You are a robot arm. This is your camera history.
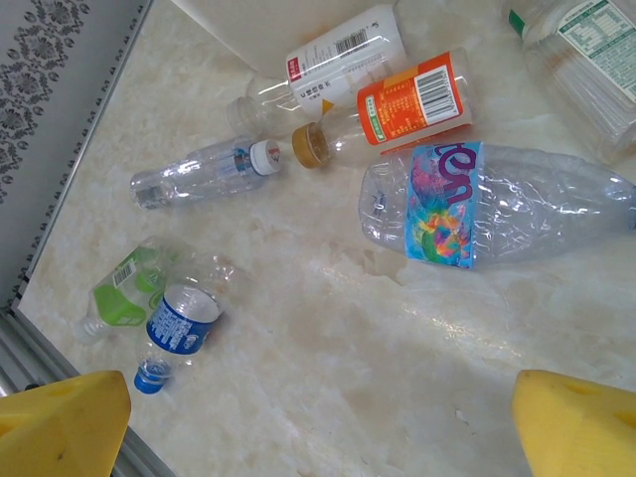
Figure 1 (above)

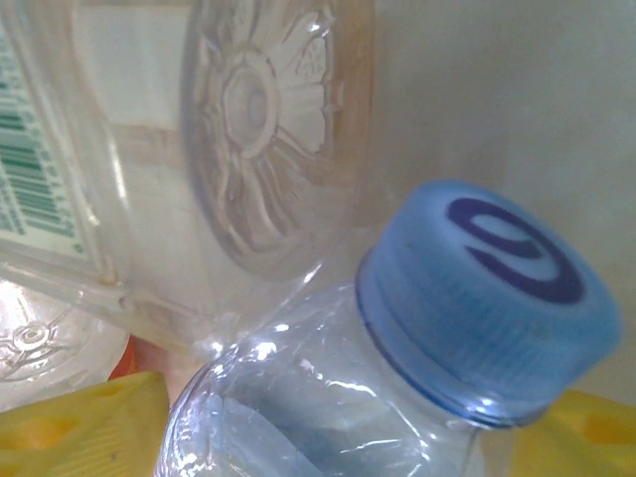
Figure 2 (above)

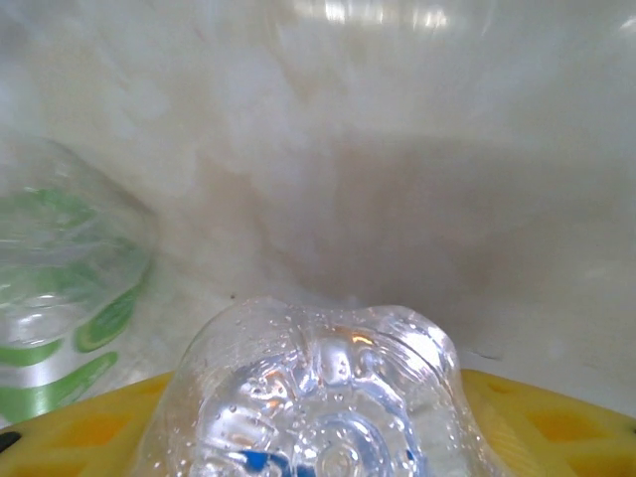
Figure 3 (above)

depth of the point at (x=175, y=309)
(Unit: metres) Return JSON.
{"value_m": 0.172}
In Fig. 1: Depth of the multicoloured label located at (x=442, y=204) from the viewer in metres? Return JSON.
{"value_m": 0.274}
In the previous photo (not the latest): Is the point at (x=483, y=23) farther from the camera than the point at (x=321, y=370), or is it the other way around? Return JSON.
{"value": "point at (x=321, y=370)"}
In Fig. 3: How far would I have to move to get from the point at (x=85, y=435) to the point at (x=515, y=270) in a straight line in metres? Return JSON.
{"value_m": 0.102}
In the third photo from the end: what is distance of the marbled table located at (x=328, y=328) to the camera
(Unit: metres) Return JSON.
{"value_m": 0.346}
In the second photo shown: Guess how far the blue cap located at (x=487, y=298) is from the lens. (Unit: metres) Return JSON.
{"value_m": 0.066}
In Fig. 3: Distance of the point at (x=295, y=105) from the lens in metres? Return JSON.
{"value_m": 0.101}
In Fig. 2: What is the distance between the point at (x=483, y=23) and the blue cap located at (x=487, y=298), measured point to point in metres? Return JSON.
{"value_m": 0.047}
